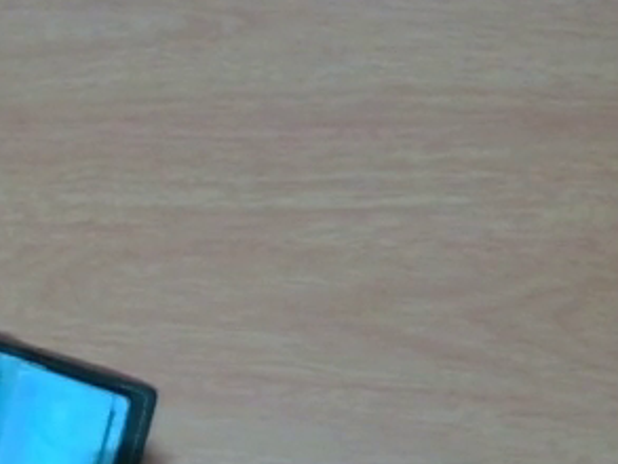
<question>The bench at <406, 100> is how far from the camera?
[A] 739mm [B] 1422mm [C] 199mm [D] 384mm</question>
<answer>D</answer>
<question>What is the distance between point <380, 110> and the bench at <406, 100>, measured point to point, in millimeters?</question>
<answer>12mm.</answer>
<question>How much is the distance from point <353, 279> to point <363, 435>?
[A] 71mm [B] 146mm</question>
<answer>A</answer>
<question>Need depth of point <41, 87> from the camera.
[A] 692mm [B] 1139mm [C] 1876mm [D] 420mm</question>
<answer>D</answer>
